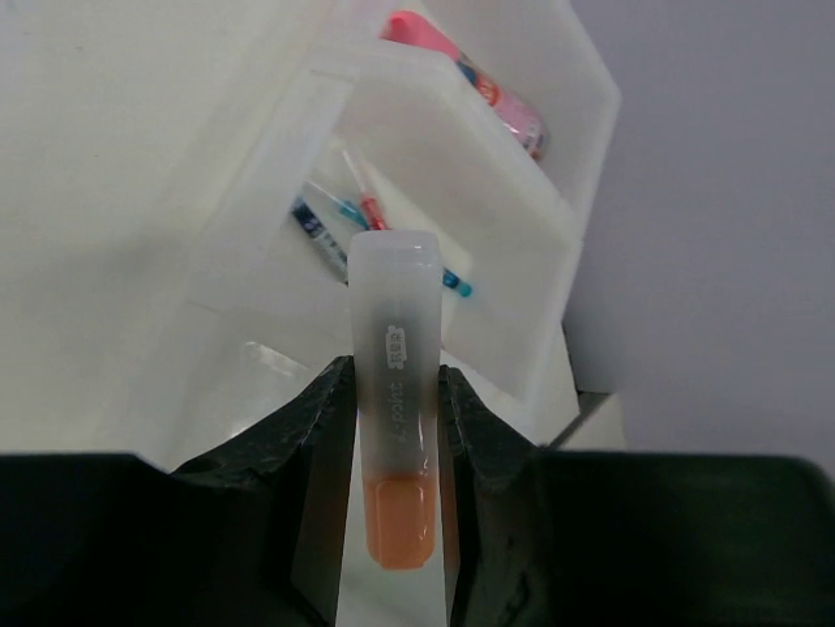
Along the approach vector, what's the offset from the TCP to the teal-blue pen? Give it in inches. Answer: Projected onto the approach axis, the distance from the fingertips to the teal-blue pen comes to 5.6 inches.
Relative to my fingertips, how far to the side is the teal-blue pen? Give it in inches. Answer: The horizontal offset in the image from the tool tip to the teal-blue pen is 1.3 inches left.
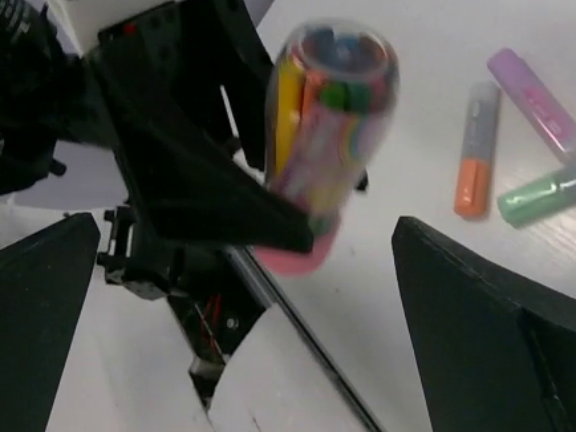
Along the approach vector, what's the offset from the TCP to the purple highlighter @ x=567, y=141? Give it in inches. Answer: Projected onto the approach axis, the distance from the fingertips to the purple highlighter comes to 6.8 inches.
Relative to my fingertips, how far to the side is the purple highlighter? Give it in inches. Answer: The horizontal offset in the image from the tool tip to the purple highlighter is 8.9 inches right.
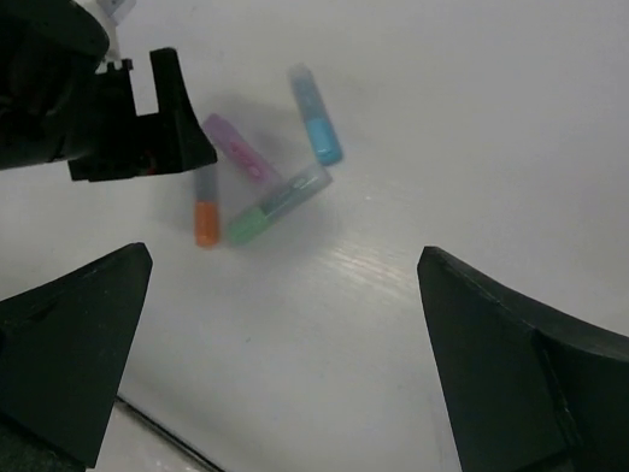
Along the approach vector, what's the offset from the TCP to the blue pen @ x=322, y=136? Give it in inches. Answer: Projected onto the approach axis, the distance from the fingertips to the blue pen @ x=322, y=136 comes to 10.6 inches.
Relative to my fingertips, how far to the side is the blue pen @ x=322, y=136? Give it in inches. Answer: The horizontal offset in the image from the tool tip to the blue pen @ x=322, y=136 is 1.0 inches right.
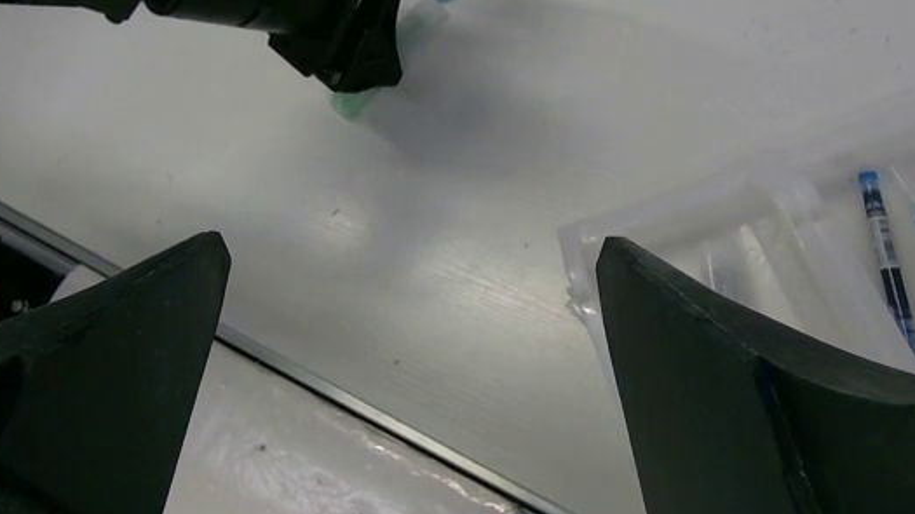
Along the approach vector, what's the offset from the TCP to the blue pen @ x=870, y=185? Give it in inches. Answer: Projected onto the approach axis, the distance from the fingertips to the blue pen @ x=870, y=185 comes to 6.4 inches.
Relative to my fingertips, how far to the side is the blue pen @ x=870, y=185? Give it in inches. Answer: The horizontal offset in the image from the tool tip to the blue pen @ x=870, y=185 is 10.1 inches right.
